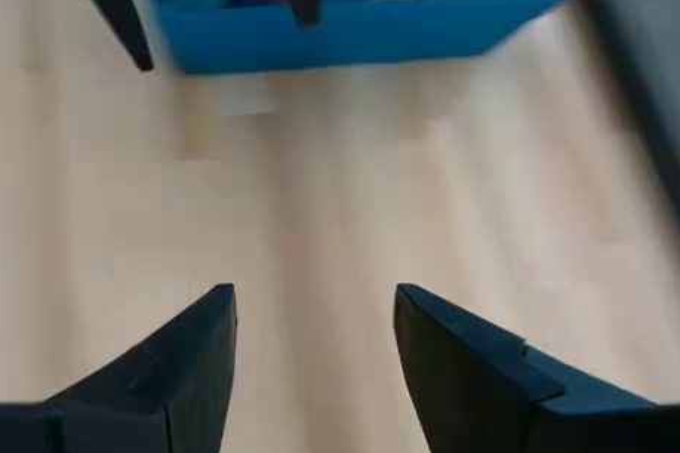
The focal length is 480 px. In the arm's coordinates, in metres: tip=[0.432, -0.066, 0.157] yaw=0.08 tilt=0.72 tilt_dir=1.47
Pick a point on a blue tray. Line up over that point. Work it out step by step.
Blue tray: pixel (245, 39)
Going straight down, the gripper lands at: (247, 354)
Offset right in the picture ~ -0.010 m
Offset up in the picture ~ 0.171 m
Picture right, in the arm's axes = (cos(yaw), sin(yaw)) = (cos(0.08), sin(0.08)) = (0.997, 0.080)
Picture up, in the arm's axes = (-sin(yaw), cos(yaw)) = (-0.080, 0.997)
Move = offset right * picture right + offset up * picture up = -0.010 * (0.997, 0.080) + 0.171 * (-0.080, 0.997) = (-0.024, 0.170) m
Goal = tip + move = (0.432, -0.066) + (-0.024, 0.170) = (0.408, 0.104) m
Length of the move = sqrt((-0.024)**2 + 0.170**2) = 0.172 m
Lined up to begin with (within 0.02 m)? 0.172 >= 0.02, so no
